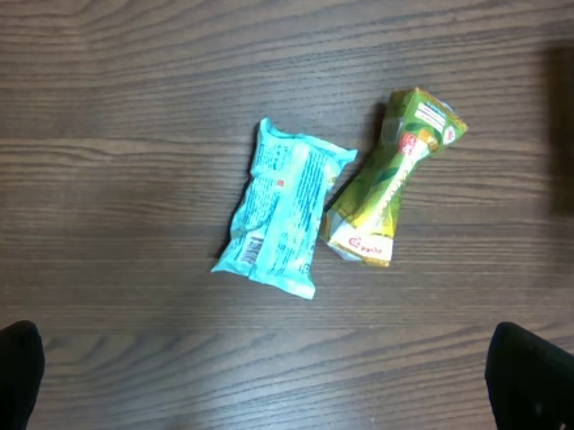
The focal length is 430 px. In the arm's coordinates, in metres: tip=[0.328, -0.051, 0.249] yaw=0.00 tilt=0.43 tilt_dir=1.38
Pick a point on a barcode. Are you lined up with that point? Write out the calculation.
Barcode: pixel (254, 246)
Going straight down, the gripper lands at: (229, 228)
Offset right in the picture ≈ 0.019 m
Offset up in the picture ≈ -0.012 m
Picture right, in the arm's axes = (cos(yaw), sin(yaw)) = (cos(0.00), sin(0.00)) = (1.000, 0.000)
Picture up, in the arm's axes = (-sin(yaw), cos(yaw)) = (0.000, 1.000)
Move = offset right × picture right + offset up × picture up = 0.019 × (1.000, 0.000) + (-0.012) × (0.000, 1.000) = (0.019, -0.012) m
Target = tip + move = (0.328, -0.051) + (0.019, -0.012) = (0.347, -0.063) m
Length of the move = √(0.019² + (-0.012)²) = 0.022 m
Lined up (within 0.02 m)? 0.022 ≥ 0.02, so no
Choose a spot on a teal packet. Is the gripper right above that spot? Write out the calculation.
Teal packet: pixel (298, 166)
Going straight down, the gripper lands at: (229, 228)
Offset right in the picture ≈ 0.053 m
Offset up in the picture ≈ 0.049 m
Picture right, in the arm's axes = (cos(yaw), sin(yaw)) = (cos(0.00), sin(0.00)) = (1.000, 0.000)
Picture up, in the arm's axes = (-sin(yaw), cos(yaw)) = (0.000, 1.000)
Move = offset right × picture right + offset up × picture up = 0.053 × (1.000, 0.000) + 0.049 × (0.000, 1.000) = (0.053, 0.049) m
Target = tip + move = (0.328, -0.051) + (0.053, 0.049) = (0.381, -0.002) m
Length of the move = √(0.053² + 0.049²) = 0.072 m
Lined up (within 0.02 m)? 0.072 ≥ 0.02, so no
